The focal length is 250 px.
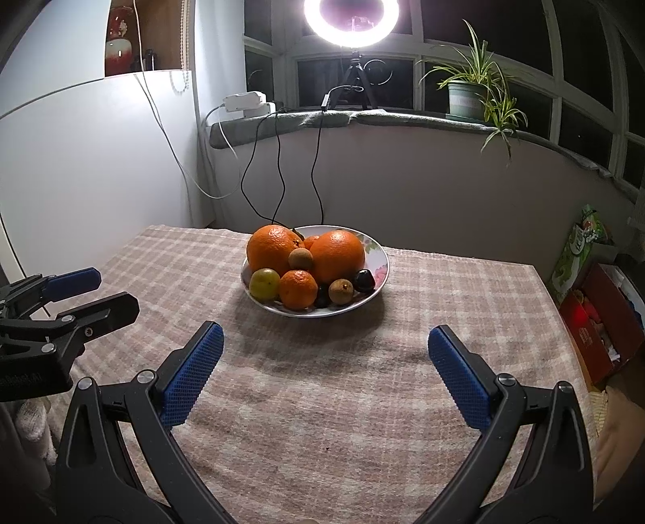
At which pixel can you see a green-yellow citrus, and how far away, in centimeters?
(264,284), 24.3 centimeters

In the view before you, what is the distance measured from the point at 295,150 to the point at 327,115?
0.403 ft

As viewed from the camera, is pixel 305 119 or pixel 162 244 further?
pixel 305 119

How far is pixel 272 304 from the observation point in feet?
0.818

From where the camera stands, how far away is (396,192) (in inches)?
23.74

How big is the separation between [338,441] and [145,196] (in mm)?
645

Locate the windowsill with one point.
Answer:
[278, 117]

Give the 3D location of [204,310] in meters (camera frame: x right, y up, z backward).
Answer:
(-0.148, -0.070, -0.279)

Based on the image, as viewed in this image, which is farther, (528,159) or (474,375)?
(528,159)

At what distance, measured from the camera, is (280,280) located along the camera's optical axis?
0.809 feet

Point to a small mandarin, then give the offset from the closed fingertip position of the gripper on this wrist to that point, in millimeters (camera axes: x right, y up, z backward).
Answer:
[298,288], offset (-25, 4, -105)

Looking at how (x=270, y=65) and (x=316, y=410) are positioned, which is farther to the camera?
(x=270, y=65)

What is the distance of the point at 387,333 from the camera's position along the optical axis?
0.241m

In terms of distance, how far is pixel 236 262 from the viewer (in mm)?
363

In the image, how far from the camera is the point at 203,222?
0.746 metres

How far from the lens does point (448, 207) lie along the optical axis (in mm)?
585

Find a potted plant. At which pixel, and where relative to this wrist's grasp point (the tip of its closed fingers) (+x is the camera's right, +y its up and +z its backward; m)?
[467, 96], offset (0.363, 0.437, -0.327)

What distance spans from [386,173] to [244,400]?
566 mm

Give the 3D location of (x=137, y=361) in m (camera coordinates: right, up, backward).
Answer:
(-0.209, -0.120, -0.201)

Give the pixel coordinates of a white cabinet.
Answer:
[81, 169]

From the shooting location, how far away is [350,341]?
0.775 ft

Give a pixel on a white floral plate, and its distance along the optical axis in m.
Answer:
[381, 258], 0.301 m

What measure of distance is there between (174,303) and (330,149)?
0.490m
